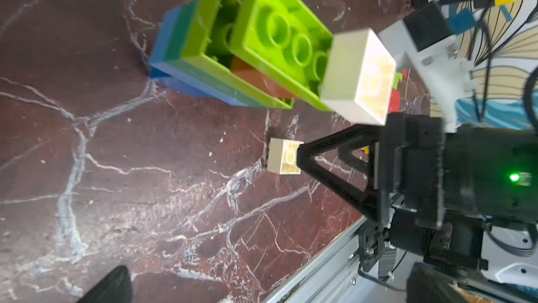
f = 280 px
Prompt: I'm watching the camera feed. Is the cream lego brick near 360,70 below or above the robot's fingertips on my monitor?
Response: Above.

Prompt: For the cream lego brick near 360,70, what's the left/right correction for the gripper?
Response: 39 millimeters right.

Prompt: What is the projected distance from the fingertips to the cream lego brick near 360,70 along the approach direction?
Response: 53 millimeters.

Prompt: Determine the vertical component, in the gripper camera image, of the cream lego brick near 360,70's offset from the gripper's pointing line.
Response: 51 millimeters up.

